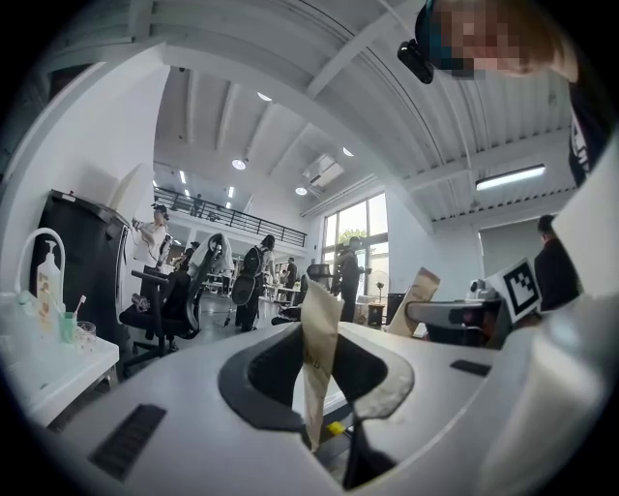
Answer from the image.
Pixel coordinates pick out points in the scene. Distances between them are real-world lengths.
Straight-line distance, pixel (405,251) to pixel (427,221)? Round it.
1.1 m.
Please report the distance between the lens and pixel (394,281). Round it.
3.7 m.
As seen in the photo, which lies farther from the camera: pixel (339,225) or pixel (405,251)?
Pixel (339,225).
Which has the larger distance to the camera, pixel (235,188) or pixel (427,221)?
Pixel (235,188).
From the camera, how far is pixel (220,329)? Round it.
1.8 m.
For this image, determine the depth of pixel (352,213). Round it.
5.8 m.
